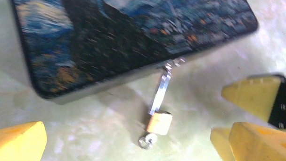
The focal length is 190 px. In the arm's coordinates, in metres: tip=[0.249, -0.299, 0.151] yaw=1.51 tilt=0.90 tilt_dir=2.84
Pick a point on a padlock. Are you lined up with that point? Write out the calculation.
Padlock: at (159, 122)
Spot straight below the gripper: (103, 124)
Error right in the picture ≈ 0.067 m
Error up in the picture ≈ 0.005 m
Picture right, in the arm's axes = (cos(yaw), sin(yaw)) = (cos(1.51), sin(1.51)) = (0.061, 0.998)
Picture up, in the arm's axes = (-sin(yaw), cos(yaw)) = (-0.998, 0.061)
Move = error right · picture right + error up · picture up = 0.067 · (0.061, 0.998) + 0.005 · (-0.998, 0.061) = (-0.001, 0.067) m
New position = tip + move = (0.249, -0.299) + (-0.001, 0.067) = (0.248, -0.232) m
Length of the move = √((-0.001)² + 0.067²) = 0.067 m
Lined up (within 0.02 m)? 0.067 ≥ 0.02, so no
